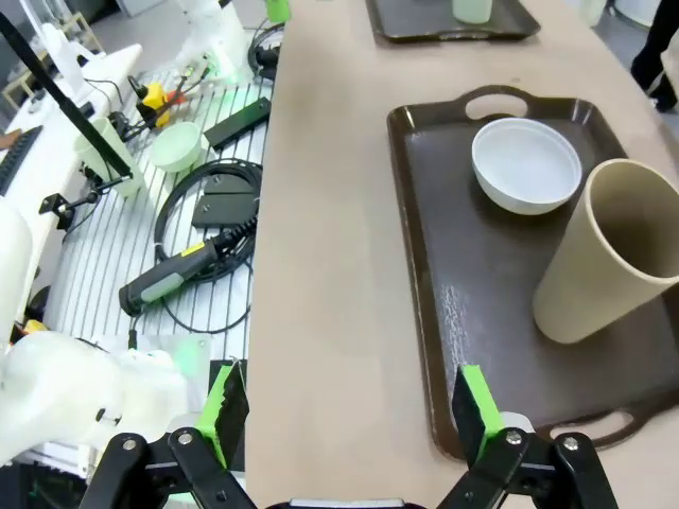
Find the distance between the point at (346, 113) and the camera.
[A] 7.7in
[B] 12.1in
[C] 19.0in
[C] 19.0in
Estimate the camera's range to the point at (221, 302).
[A] 13.1in
[B] 21.7in
[B] 21.7in
At what distance from the camera does the point at (570, 234) appear?
[A] 16.3in
[B] 8.7in
[B] 8.7in
Which one is more in the foreground, the point at (112, 434) or the point at (647, 173)?
[A] the point at (647, 173)
[B] the point at (112, 434)
[A] the point at (647, 173)
the depth at the point at (40, 113)?
[A] 33.6in
[B] 10.5in
[C] 18.8in
[A] 33.6in
The point at (392, 407) — depth?
[A] 26.8in
[B] 58.6in
[C] 12.2in
[C] 12.2in
Find the distance between the point at (647, 173) and the point at (570, 234).
[A] 1.4in
[B] 2.8in
[B] 2.8in
Say how far the point at (392, 407) is from the point at (112, 434).
[A] 25.3in
[B] 11.7in
[B] 11.7in
